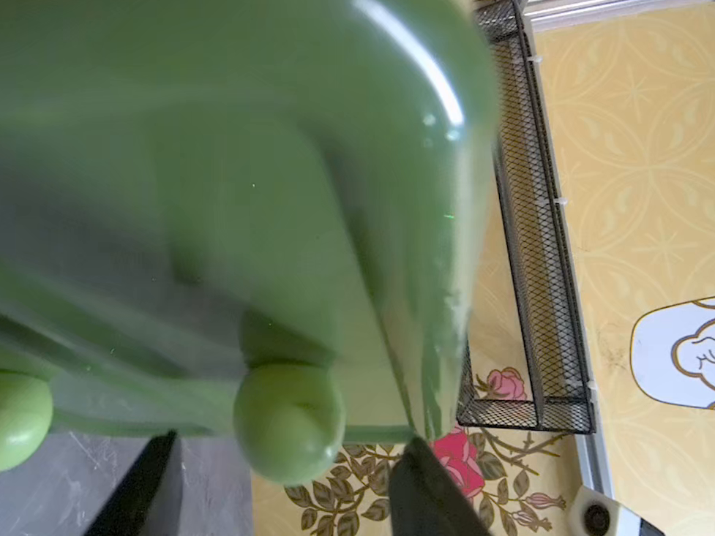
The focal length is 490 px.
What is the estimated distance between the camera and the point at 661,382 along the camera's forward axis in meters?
0.668

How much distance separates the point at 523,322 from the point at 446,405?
524 millimetres

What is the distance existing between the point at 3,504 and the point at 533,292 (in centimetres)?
55.8

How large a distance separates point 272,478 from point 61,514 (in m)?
0.266

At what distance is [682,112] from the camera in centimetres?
66.1

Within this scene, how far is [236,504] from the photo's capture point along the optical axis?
57.8 cm

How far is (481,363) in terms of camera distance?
0.685 metres

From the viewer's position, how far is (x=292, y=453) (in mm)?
102

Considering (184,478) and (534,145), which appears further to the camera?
(534,145)

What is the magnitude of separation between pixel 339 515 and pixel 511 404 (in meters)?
0.259

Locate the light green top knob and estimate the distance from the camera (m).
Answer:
(285, 431), 0.101 m

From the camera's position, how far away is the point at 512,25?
62.3 centimetres

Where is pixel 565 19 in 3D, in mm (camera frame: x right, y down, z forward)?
(268, -309, 657)

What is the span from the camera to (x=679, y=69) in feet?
2.165

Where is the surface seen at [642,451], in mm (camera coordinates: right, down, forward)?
(321, 191, 671)

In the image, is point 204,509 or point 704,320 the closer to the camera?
point 204,509

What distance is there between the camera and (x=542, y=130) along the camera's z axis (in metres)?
0.628
